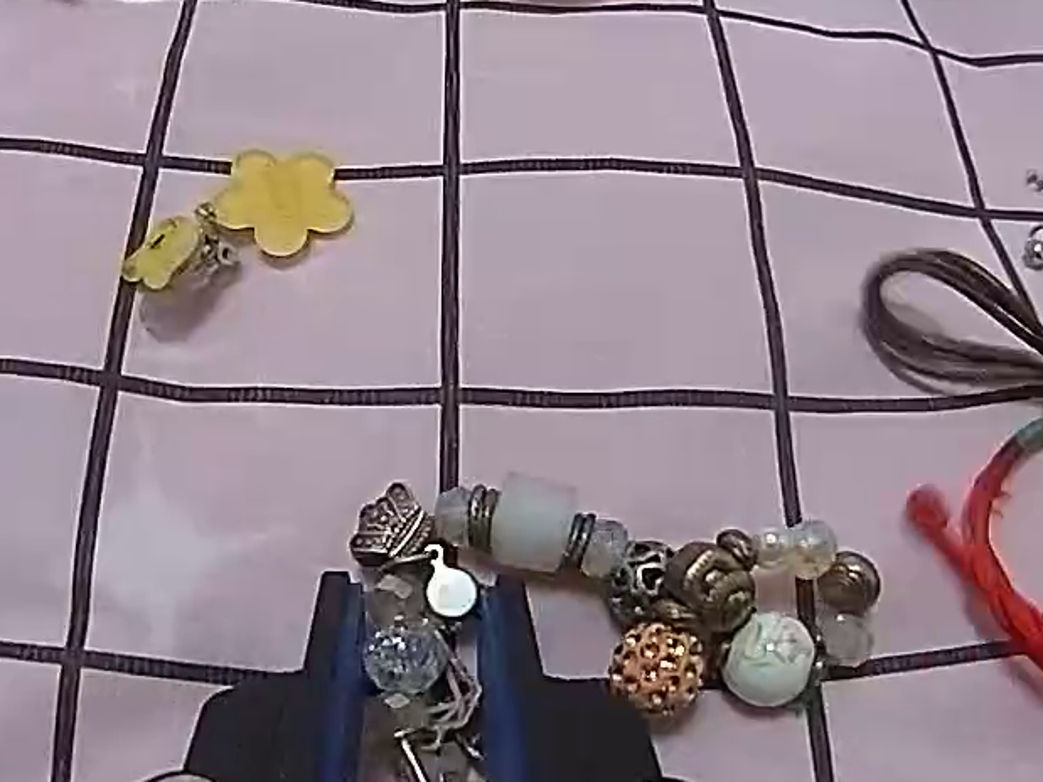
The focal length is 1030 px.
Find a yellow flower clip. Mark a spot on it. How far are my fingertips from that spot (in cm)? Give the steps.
Where the fingertips would meet: pixel (422, 617), depth ≈ 13.1 cm
Yellow flower clip: pixel (285, 201), depth ≈ 15.4 cm
Forward = object depth - fingertip depth = 15.4 - 13.1 = 2.3 cm
Right of the fingertips ≈ -2.1 cm
Down from the fingertips ≈ -5.7 cm
Distance = √(forward² + right² + down²) = √(2.3² + (-2.1)² + (-5.7)²) = 6.5 cm
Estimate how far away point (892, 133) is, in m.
0.167
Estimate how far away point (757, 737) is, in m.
0.115
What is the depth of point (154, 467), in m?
0.131
